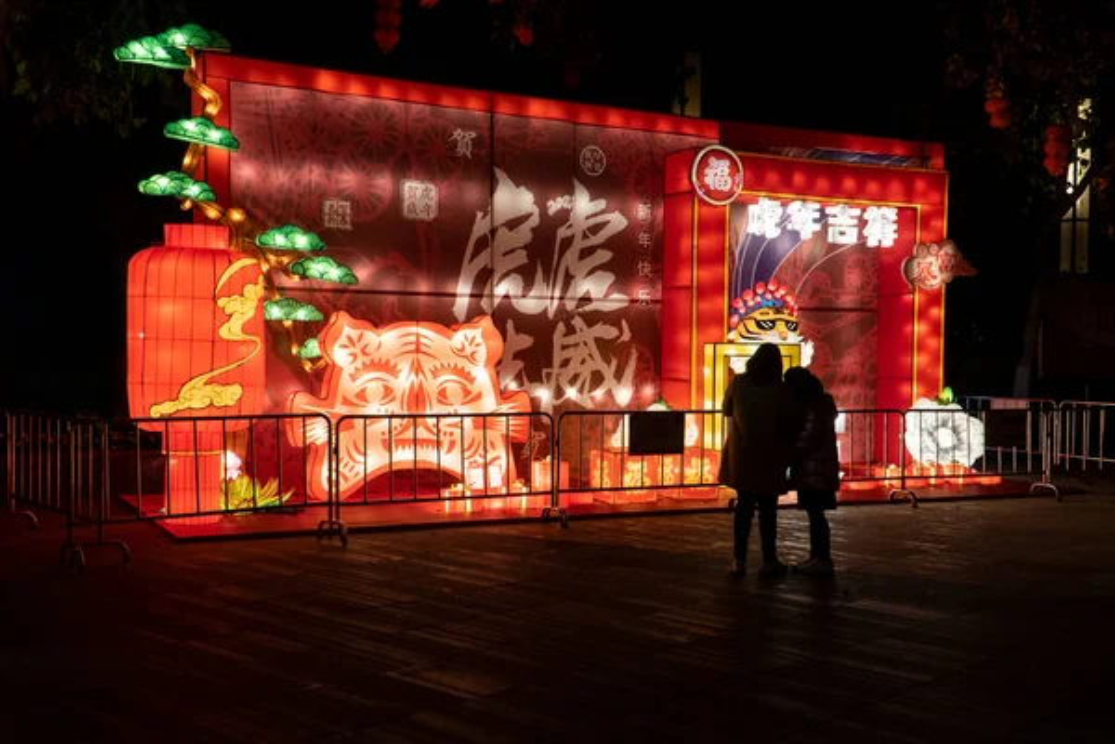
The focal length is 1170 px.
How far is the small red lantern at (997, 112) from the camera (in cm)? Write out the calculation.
Opposite edges: (997, 95), (997, 129)
Actual span ≈ 23.8 cm
Span in pixels = 129 - 95 = 34 px
Distance from the camera = focal length · actual span / span in pixels = 1170 · 23.8 / 34 = 819.0 cm
